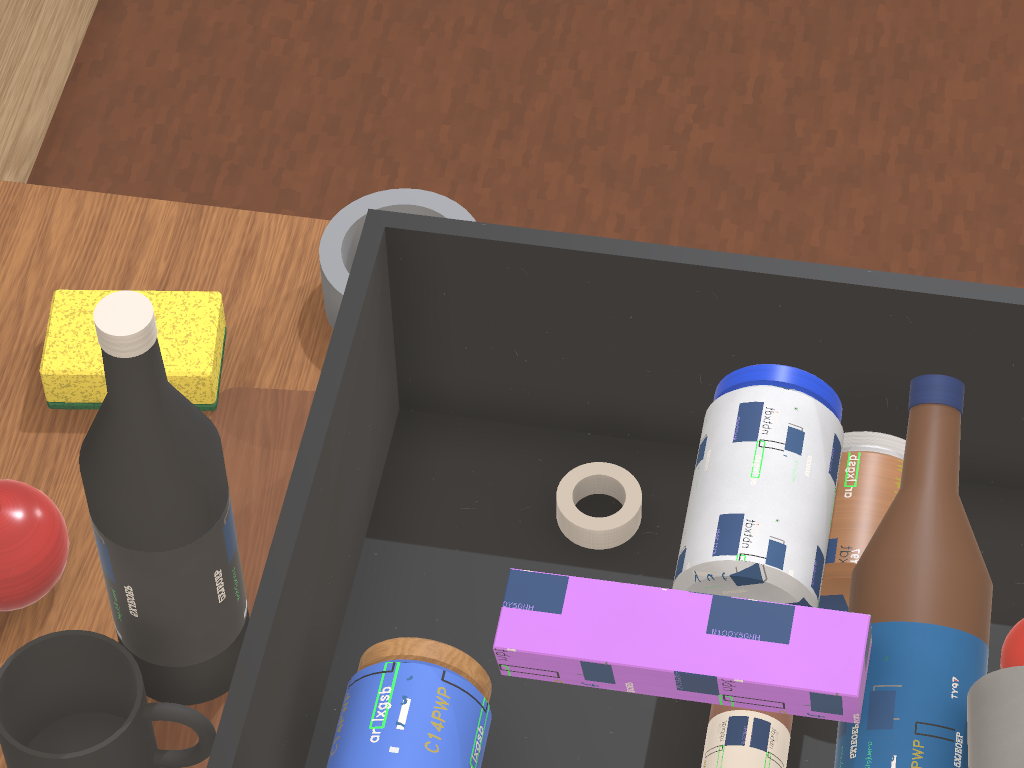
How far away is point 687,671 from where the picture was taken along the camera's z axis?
57.33 inches

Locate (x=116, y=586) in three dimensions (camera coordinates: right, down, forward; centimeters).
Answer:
(-21.6, 11.1, 154.9)

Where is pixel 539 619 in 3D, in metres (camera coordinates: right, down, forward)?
(0.014, 0.123, 1.481)

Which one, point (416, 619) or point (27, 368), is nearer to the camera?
point (416, 619)

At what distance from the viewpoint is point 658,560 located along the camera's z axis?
167.7 cm

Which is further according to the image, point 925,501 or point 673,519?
point 673,519

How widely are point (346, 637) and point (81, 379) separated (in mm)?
243

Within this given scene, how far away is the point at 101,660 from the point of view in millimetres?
1571

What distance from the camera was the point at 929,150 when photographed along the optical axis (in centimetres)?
305.4

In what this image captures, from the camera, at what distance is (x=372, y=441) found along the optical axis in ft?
5.49

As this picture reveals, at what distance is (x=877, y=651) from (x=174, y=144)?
173.7cm

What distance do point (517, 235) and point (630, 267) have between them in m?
0.07

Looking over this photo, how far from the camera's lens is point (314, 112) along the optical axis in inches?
122.35

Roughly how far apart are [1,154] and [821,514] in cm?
160.1

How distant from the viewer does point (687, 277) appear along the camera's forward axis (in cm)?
161.1

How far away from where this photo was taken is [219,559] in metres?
1.54

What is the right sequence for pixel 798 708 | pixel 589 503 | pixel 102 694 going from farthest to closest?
pixel 589 503
pixel 102 694
pixel 798 708
